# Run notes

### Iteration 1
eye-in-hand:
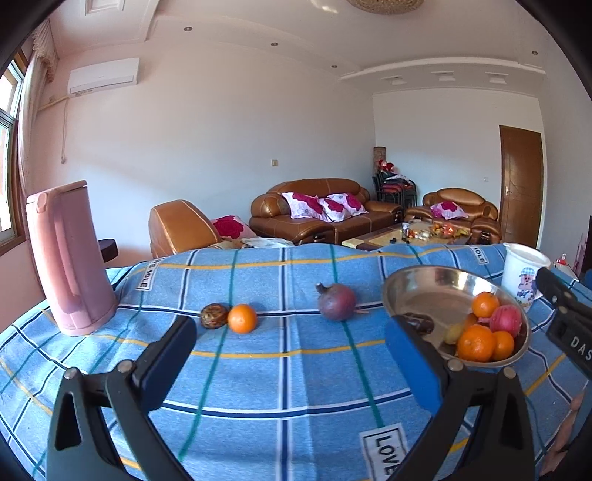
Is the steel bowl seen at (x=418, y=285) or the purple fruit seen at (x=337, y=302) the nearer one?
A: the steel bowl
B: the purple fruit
B
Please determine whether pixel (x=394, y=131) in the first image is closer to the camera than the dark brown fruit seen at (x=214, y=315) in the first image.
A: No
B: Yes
A
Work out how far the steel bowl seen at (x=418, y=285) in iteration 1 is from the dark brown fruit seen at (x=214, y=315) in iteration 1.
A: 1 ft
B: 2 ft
A

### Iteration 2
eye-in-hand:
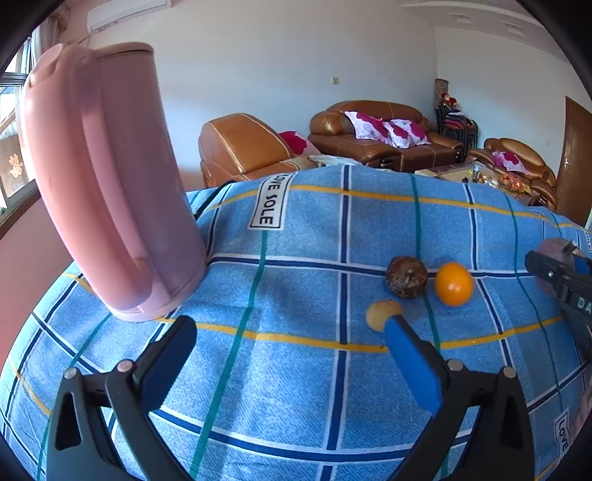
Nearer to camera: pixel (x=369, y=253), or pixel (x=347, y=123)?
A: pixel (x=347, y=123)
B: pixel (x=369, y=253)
B
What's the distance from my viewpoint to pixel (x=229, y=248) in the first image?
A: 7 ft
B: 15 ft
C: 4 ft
C
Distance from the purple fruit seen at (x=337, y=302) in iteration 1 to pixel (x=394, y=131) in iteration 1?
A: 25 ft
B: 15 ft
B
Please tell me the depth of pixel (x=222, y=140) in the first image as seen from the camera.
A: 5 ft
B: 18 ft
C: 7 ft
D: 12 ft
C
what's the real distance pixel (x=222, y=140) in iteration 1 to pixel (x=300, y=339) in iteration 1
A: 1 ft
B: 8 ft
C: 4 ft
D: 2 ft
B
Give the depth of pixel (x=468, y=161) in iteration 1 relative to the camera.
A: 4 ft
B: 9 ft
B
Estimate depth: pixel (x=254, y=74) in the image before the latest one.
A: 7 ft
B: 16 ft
A
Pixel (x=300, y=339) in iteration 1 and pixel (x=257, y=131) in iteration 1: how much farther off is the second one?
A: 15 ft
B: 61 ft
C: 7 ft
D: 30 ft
C
